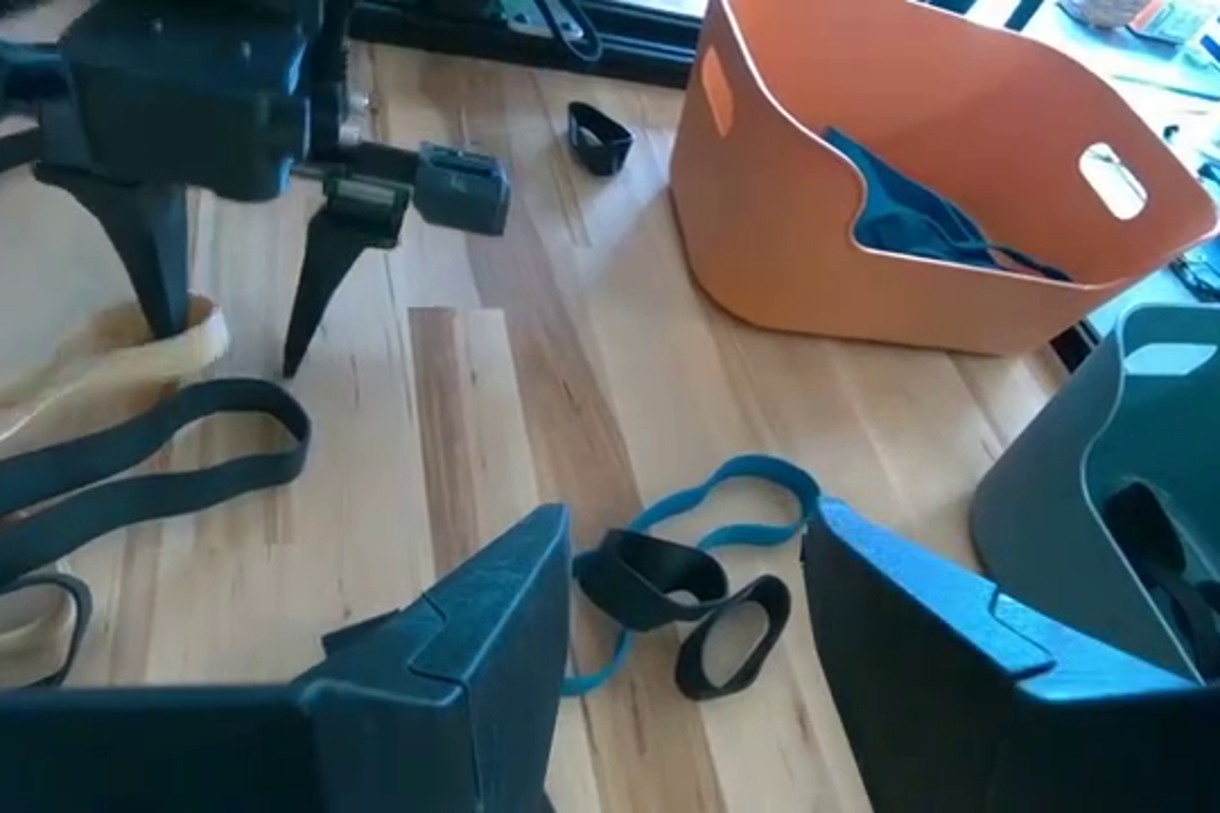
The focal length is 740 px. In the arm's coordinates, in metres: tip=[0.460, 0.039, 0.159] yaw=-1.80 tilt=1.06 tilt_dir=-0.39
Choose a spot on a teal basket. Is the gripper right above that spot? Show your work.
Teal basket: at (1194, 409)
Spot straight below the gripper: (516, 779)
Gap right in the picture: about 0.323 m
Gap up in the picture: about 0.181 m
Picture right, in the arm's axes = (cos(yaw), sin(yaw)) = (cos(-1.80), sin(-1.80)) = (-0.227, -0.974)
Picture up, in the arm's axes = (-sin(yaw), cos(yaw)) = (0.974, -0.227)
Move = gap right * picture right + gap up * picture up = 0.323 * (-0.227, -0.974) + 0.181 * (0.974, -0.227) = (0.103, -0.356) m
New position = tip + move = (0.460, 0.039) + (0.103, -0.356) = (0.563, -0.317) m
Length of the move = sqrt(0.103^2 + (-0.356)^2) = 0.371 m
Lined up (within 0.02 m)? 0.371 >= 0.02, so no
